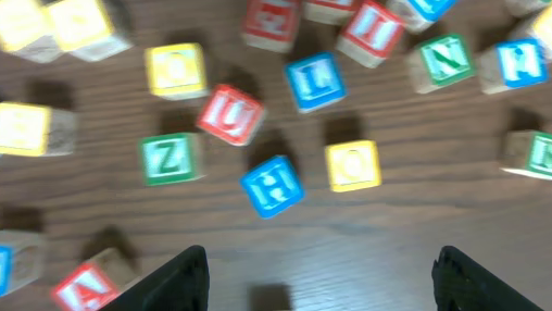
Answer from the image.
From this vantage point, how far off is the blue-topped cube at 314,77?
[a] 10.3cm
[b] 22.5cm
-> [b]
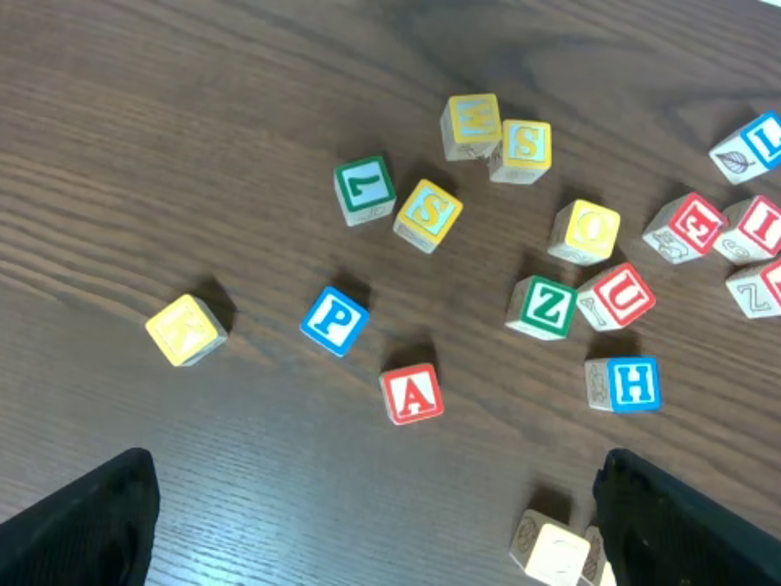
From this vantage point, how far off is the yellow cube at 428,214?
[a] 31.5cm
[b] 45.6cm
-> [a]
